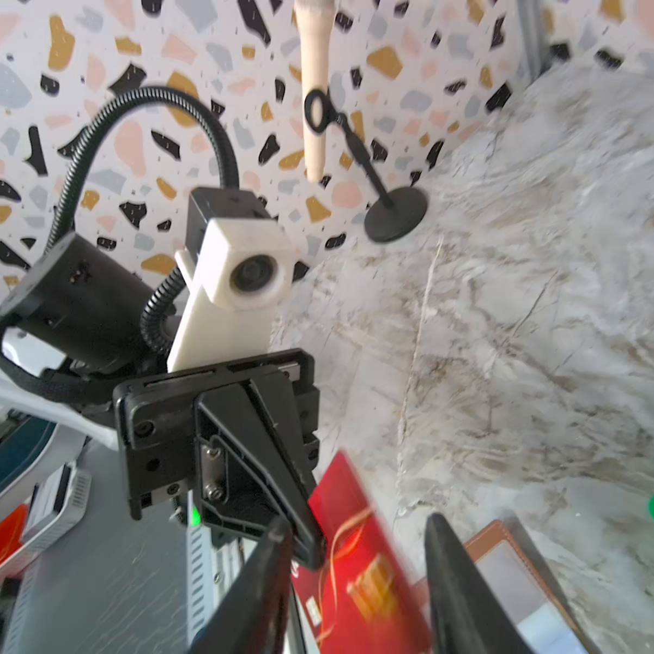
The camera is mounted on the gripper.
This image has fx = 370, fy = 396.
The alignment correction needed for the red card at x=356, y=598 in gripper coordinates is 1 mm left and 36 mm down.
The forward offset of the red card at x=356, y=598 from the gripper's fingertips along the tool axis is 5 mm.
